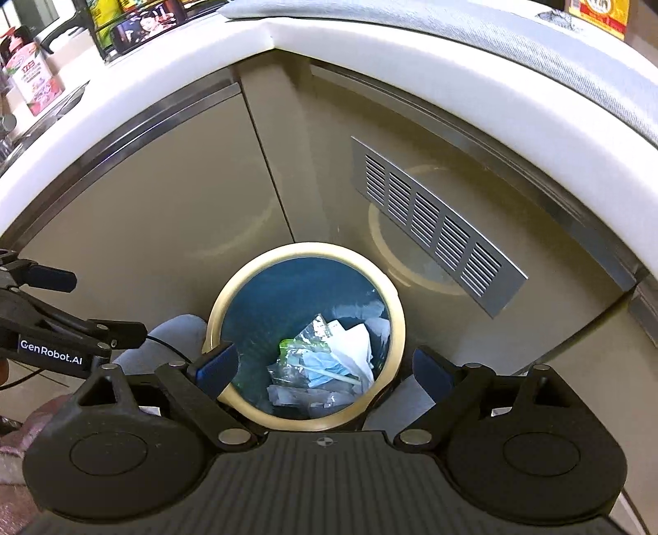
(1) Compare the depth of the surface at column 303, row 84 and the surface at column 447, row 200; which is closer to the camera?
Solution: surface at column 447, row 200
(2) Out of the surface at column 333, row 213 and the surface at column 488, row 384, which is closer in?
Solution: surface at column 488, row 384
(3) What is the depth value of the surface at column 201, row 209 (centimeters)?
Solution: 40.4
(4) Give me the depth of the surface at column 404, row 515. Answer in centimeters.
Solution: 3.5
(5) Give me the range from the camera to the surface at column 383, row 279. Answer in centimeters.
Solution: 46.4
